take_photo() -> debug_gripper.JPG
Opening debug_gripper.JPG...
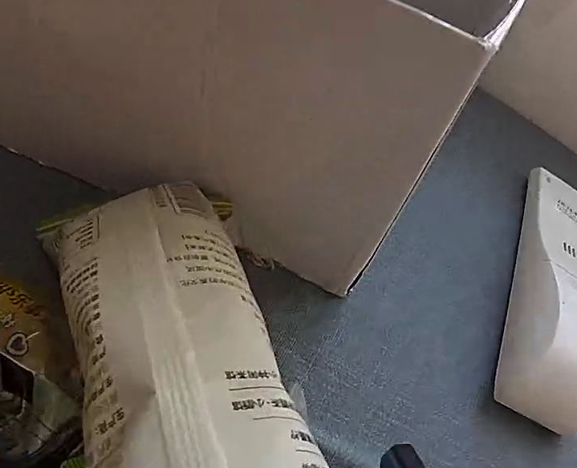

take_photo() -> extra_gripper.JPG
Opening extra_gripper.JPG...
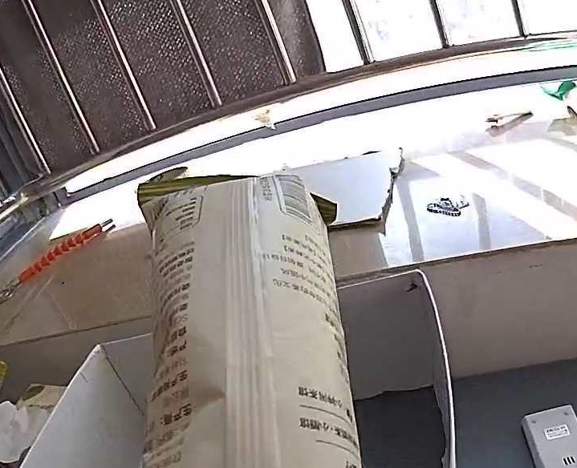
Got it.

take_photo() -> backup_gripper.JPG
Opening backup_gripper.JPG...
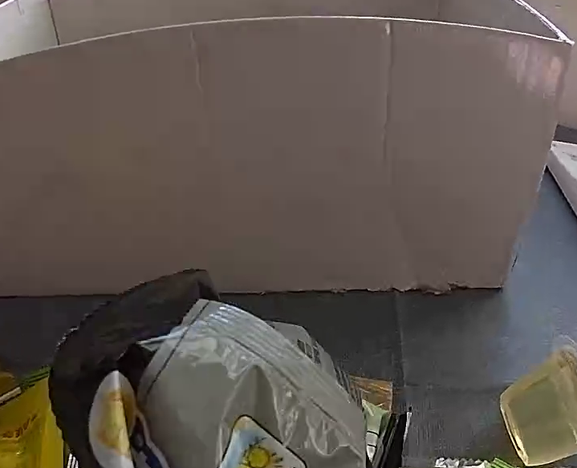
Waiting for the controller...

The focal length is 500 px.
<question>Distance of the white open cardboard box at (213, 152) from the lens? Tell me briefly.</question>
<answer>Somewhere near 173 millimeters.</answer>
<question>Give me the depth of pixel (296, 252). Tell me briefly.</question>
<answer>204 millimeters or so.</answer>
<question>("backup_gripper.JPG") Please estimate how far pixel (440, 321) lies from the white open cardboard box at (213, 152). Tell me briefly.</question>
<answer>Somewhere around 118 millimeters.</answer>
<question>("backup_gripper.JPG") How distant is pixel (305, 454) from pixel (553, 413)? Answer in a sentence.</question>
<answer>I'd say 111 millimeters.</answer>
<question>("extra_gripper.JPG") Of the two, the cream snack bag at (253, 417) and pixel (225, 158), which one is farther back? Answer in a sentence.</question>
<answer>The farther one is pixel (225, 158).</answer>
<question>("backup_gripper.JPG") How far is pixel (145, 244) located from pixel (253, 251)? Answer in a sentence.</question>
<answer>I get 46 millimeters.</answer>
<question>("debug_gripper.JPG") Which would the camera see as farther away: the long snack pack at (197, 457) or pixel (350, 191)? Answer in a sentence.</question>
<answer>Pixel (350, 191) is the farther one.</answer>
